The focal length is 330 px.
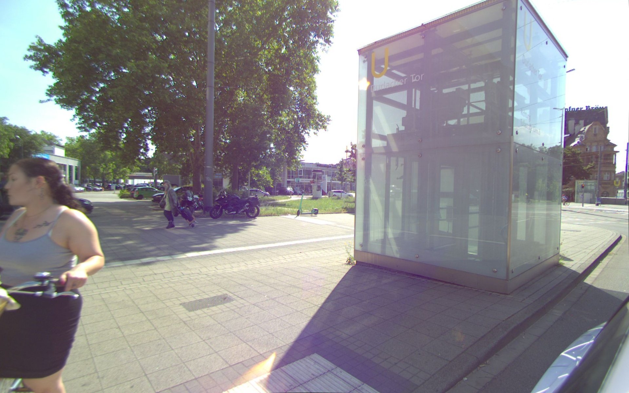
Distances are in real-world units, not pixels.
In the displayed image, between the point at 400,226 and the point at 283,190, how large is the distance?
206 feet

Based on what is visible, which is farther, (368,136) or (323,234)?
(323,234)

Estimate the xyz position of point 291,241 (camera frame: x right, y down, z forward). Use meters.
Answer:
(-0.54, 1.30, 9.06)

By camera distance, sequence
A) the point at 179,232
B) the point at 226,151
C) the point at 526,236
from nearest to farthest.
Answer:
the point at 526,236, the point at 179,232, the point at 226,151

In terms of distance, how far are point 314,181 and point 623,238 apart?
36997 millimetres

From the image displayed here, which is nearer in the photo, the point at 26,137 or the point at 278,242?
the point at 278,242

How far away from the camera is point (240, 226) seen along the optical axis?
36.8 ft

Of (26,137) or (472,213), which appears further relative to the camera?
(26,137)

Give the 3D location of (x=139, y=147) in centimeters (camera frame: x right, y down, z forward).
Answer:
(-1432, -367, 2726)

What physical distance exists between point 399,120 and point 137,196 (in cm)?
3987

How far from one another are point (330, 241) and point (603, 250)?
712cm

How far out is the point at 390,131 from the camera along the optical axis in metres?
6.00

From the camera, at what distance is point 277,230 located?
421 inches

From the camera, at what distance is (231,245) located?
8.12 m

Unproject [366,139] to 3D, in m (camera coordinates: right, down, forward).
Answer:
(1.10, -1.02, 6.39)

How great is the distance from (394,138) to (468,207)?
1.75 m

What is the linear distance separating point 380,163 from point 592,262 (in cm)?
499

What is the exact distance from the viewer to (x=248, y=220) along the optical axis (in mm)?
12950

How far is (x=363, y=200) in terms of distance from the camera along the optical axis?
21.3ft

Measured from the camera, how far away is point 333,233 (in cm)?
1067

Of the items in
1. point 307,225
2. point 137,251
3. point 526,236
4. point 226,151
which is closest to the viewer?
point 526,236

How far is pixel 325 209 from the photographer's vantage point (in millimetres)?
19723

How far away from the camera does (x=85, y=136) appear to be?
2501cm
